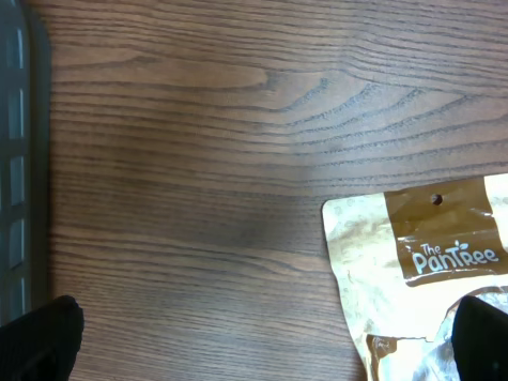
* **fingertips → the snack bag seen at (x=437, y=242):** 0.185 m
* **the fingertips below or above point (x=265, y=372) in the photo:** above
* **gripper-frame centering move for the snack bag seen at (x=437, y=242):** right 0.121 m, then down 0.061 m
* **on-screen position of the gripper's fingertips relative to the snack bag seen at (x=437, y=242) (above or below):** below
